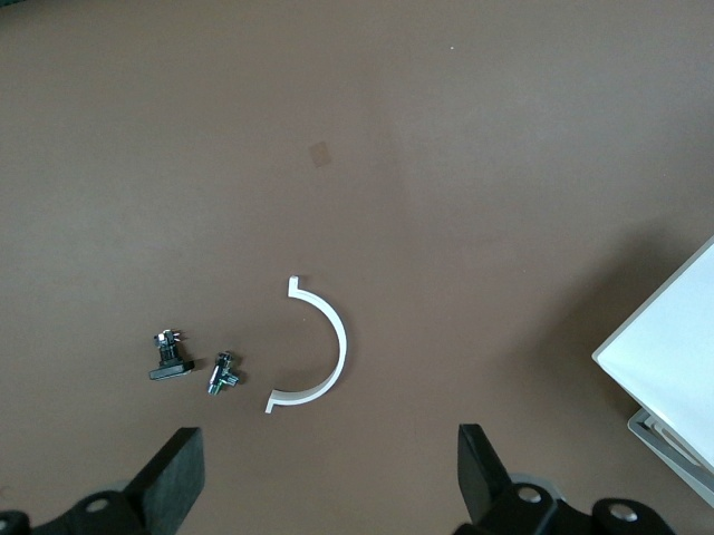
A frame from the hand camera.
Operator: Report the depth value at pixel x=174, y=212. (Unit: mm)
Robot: Looks like 582 mm.
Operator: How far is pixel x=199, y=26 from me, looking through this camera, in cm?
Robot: Roughly 54.7 cm.
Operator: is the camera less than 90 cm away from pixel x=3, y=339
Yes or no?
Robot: Yes
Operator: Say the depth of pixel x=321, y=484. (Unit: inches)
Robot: Looks like 24.8 in.
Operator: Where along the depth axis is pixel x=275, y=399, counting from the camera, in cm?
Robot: Pixel x=275, y=399 sits about 60.0 cm away.
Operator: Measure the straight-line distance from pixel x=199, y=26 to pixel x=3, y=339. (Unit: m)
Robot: 0.516 m
